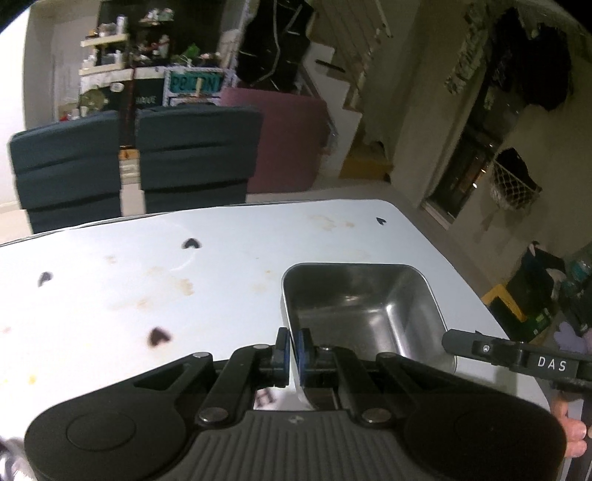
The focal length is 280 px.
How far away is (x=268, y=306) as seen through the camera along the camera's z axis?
0.366 meters

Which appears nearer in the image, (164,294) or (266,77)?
(164,294)

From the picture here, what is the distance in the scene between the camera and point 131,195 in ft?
4.689

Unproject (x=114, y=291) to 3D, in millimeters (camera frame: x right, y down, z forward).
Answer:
(-244, 27, 314)

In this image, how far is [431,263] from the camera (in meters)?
0.543

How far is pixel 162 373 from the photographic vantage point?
0.259 ft

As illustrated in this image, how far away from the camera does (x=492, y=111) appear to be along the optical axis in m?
1.589

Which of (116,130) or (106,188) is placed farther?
(106,188)

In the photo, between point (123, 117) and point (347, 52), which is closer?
point (123, 117)

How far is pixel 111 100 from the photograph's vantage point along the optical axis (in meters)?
1.205

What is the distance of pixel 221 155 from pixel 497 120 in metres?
2.240

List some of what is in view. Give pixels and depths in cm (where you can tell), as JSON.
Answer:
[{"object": "steel tray", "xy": [355, 300]}, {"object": "stained white tabletop", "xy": [111, 281], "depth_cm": 32.1}]

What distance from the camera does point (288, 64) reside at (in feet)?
4.715

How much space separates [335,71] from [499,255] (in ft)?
6.214

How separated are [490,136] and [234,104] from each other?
2.019m

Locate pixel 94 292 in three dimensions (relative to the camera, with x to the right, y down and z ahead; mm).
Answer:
(-273, 30, 301)

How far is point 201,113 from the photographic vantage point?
0.640 metres

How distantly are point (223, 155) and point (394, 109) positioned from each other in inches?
92.54
